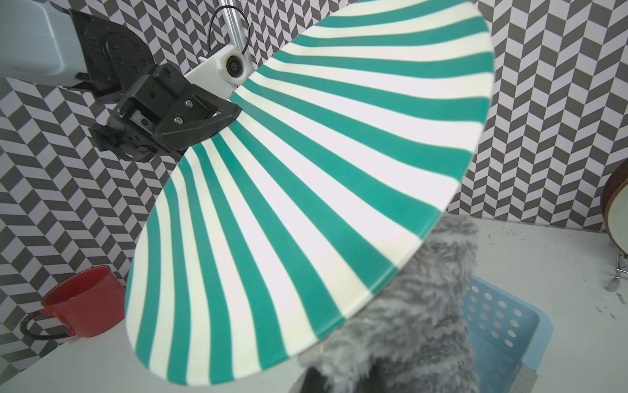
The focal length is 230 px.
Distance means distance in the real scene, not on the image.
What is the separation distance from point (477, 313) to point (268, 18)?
72.8 cm

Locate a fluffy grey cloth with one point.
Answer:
(427,301)

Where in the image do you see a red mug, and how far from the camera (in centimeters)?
(83,301), 39.6 centimeters

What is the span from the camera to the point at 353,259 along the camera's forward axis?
2.79 inches

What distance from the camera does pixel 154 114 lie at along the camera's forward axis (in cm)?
22.9

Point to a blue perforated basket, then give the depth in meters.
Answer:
[498,322], 0.250 meters

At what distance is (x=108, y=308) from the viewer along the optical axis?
41.8cm

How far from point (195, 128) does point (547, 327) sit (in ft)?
1.257

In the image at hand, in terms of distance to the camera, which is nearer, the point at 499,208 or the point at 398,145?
the point at 398,145

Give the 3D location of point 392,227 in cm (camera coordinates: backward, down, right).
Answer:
(-7.1, 0.9, 2.5)

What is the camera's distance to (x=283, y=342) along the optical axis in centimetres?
6.7

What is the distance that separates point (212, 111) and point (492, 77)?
0.226m

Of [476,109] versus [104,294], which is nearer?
[476,109]

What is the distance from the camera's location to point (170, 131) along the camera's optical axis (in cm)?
22.5

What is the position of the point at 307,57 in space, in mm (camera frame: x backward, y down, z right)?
(-180, -101, -4)

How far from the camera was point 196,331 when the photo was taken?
0.296 feet

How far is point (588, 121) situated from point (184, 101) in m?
0.588

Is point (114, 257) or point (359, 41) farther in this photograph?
point (114, 257)

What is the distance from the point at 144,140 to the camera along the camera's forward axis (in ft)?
0.819

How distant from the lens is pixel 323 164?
10.4 cm
